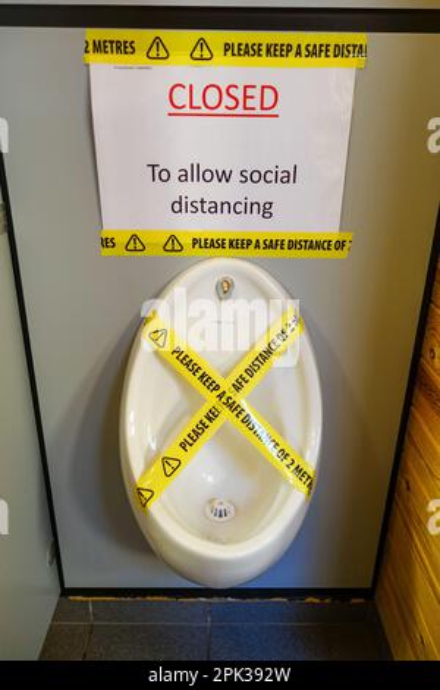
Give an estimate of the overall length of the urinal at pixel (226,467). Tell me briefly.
It comes to about 56.7cm.
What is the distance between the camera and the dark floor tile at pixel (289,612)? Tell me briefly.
It's roughly 134.1cm from the lens.
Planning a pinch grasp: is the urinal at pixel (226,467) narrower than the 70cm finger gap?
yes
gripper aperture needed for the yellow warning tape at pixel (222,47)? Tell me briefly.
Close to 5.0cm.
